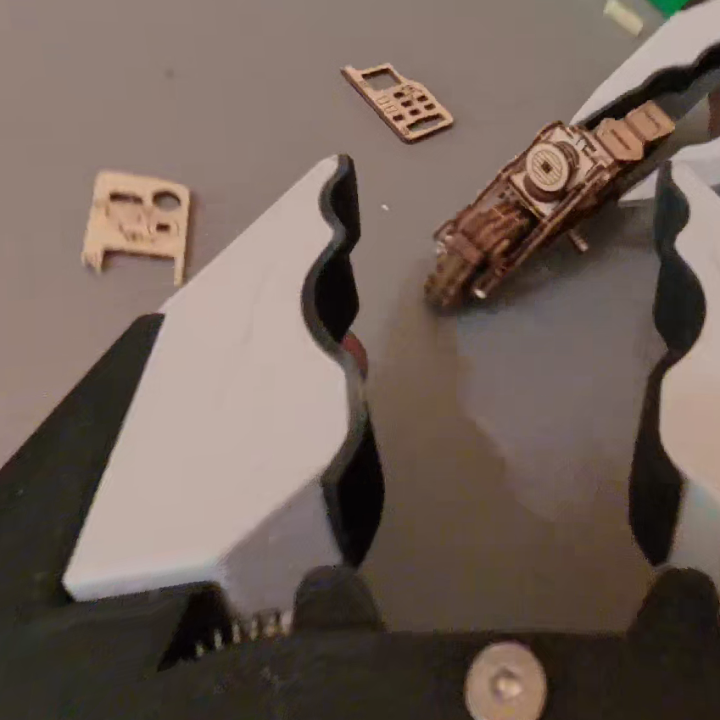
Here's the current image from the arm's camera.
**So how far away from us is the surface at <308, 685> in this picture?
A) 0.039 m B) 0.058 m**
B)

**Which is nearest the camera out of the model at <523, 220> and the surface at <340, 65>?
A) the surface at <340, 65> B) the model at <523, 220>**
B)

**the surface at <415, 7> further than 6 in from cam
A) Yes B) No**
A)

